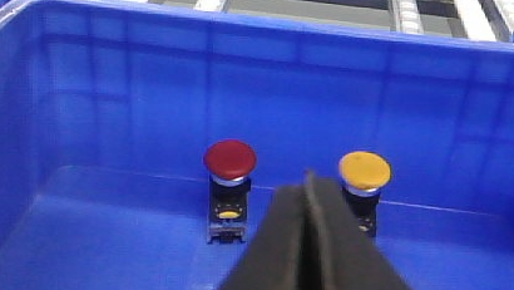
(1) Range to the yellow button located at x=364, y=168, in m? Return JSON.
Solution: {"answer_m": 0.44}
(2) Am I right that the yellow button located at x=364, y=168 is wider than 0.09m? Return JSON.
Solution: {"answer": false}
